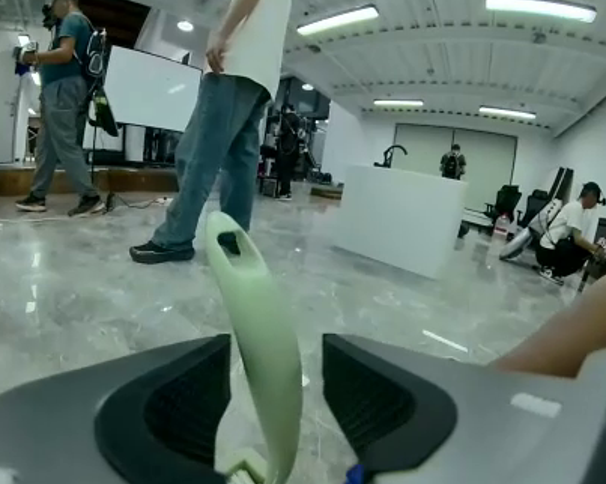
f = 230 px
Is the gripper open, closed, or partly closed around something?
Partly closed, around an object
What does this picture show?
It shows a gripper's view of a pale green handle between its jaws, in a bright room with a shiny floor and several people in the background.
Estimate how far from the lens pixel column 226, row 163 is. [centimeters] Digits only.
105.3
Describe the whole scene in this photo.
A pale green handle with a hole near its end stands upright between the dark-padded jaws of a gripper in the foreground. Behind it is a bright room with a shiny marble-look floor, a white counter with a dark curved faucet, and ceiling lights. Several people are standing around the room, and one is crouching on the right.
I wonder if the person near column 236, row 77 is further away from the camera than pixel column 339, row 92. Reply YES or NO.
NO
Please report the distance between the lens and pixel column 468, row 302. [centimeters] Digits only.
98.7
